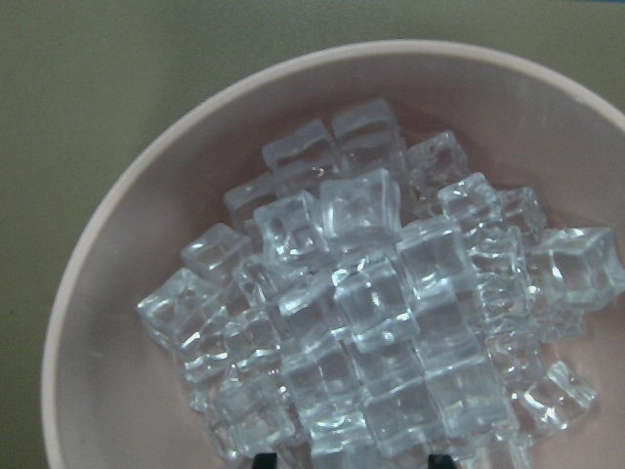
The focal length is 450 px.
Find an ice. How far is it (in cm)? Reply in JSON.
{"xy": [358, 205], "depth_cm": 15.4}
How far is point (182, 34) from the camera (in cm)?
20.8
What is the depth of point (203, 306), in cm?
17.2
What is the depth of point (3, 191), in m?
0.212
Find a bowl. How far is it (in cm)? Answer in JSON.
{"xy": [530, 127], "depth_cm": 14.2}
